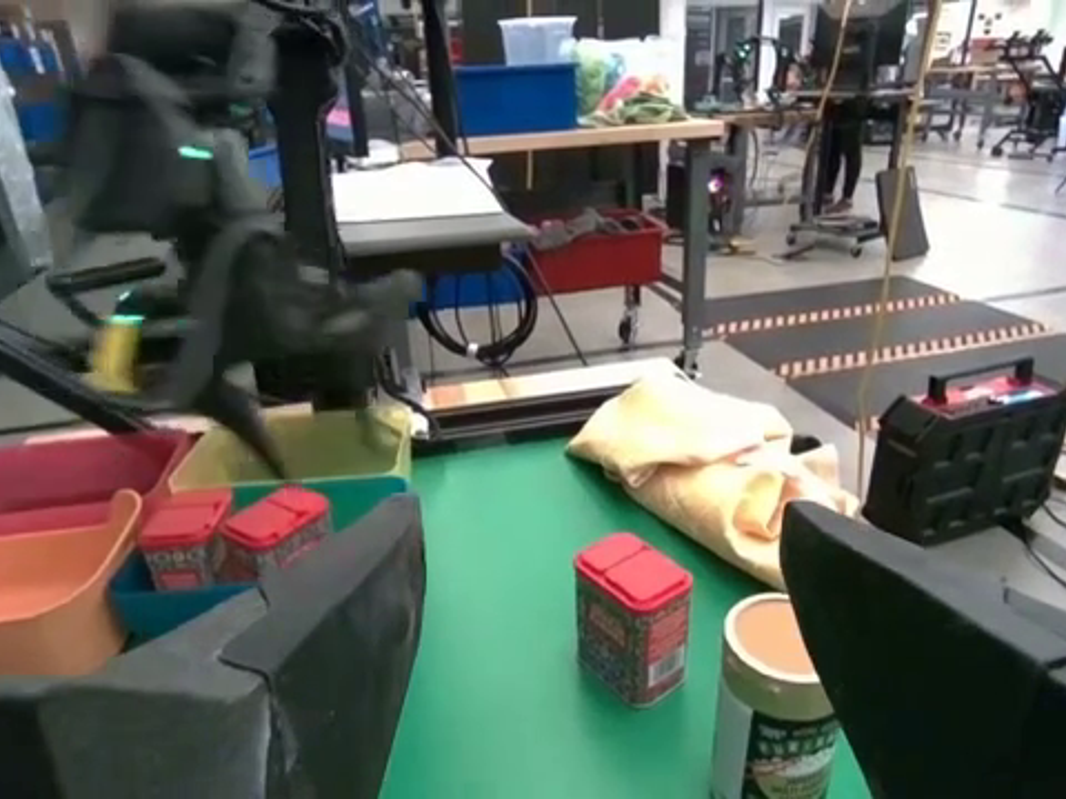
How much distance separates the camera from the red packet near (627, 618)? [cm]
Approximately 41.2 centimetres.

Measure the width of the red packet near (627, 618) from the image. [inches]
Maybe 2.8 inches.

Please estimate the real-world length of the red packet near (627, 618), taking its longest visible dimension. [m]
It comes to about 0.104 metres.

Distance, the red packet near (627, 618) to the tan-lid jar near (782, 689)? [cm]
That's roughly 11.5 centimetres.

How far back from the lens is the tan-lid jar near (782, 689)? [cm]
Maybe 31.1 centimetres.

